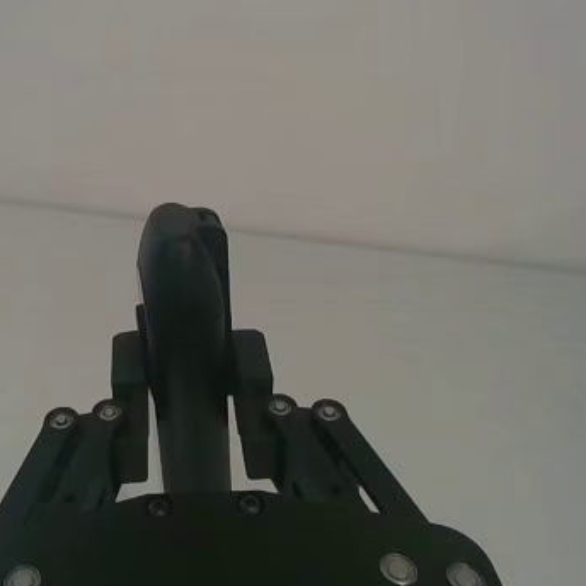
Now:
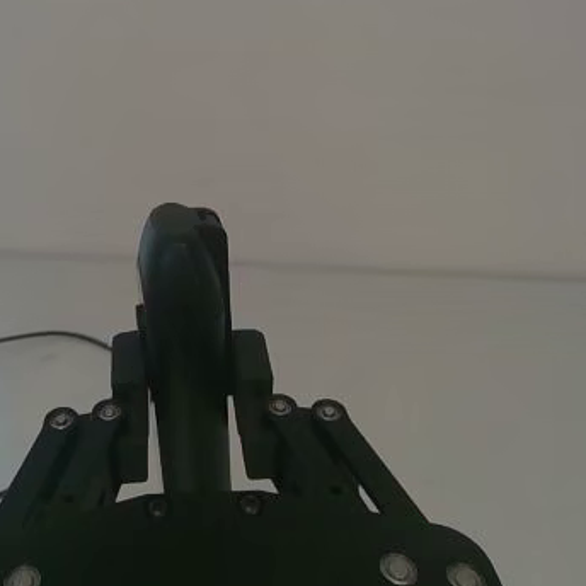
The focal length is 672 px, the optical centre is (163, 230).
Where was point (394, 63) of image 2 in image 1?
out of view
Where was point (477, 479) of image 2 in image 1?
hidden
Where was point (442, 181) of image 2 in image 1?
[202, 120]
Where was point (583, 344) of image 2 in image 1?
[314, 291]
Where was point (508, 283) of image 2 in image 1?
[251, 231]
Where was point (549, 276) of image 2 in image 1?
[288, 231]
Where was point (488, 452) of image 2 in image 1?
hidden
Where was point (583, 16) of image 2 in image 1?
out of view
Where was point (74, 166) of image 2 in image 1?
out of view
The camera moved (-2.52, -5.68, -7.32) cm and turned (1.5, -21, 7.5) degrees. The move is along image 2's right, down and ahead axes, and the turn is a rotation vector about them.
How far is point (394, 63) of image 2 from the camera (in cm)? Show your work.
In image 1: out of view, so can't triangulate
Estimated depth: about 60.6 cm
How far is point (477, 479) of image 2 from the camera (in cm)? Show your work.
In image 1: hidden, so can't triangulate
Estimated depth: about 44.0 cm
